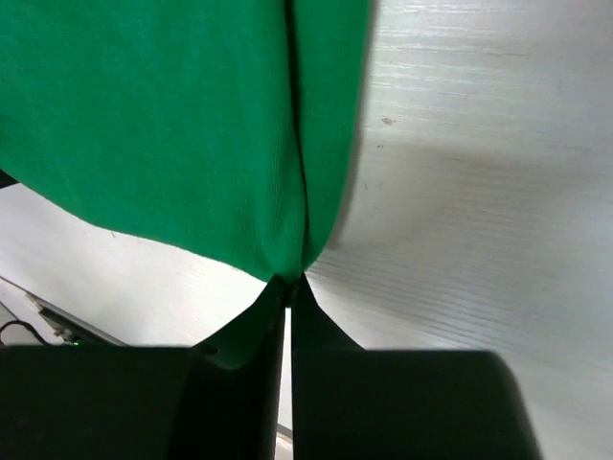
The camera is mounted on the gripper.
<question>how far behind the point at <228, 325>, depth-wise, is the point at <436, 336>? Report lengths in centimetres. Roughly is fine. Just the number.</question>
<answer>6</answer>
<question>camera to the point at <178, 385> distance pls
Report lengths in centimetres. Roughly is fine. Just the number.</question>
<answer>3</answer>
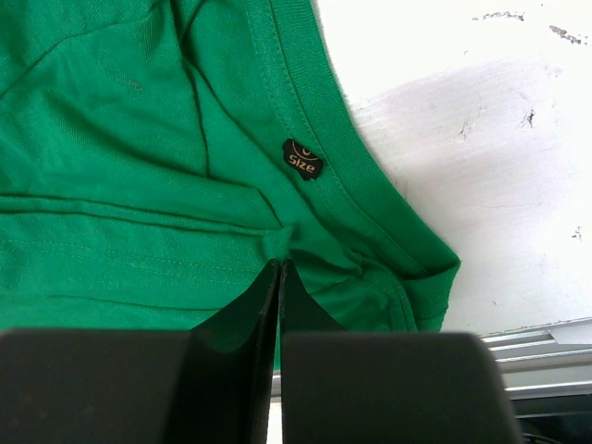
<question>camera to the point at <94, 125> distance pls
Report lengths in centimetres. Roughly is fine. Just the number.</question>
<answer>15</answer>
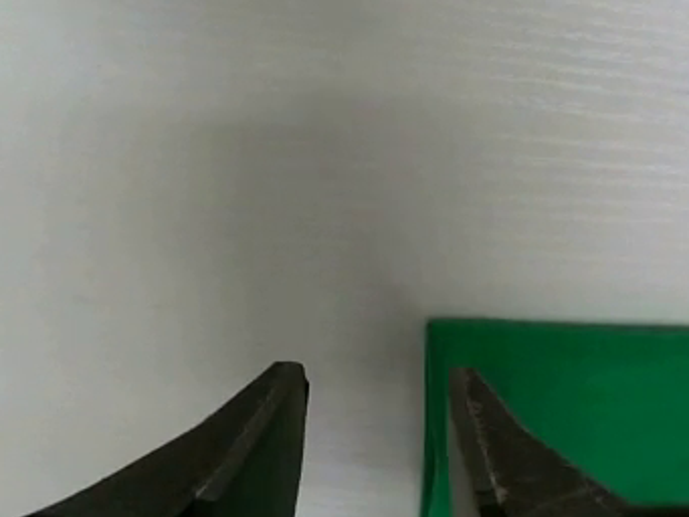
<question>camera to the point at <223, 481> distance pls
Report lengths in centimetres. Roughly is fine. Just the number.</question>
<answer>9</answer>
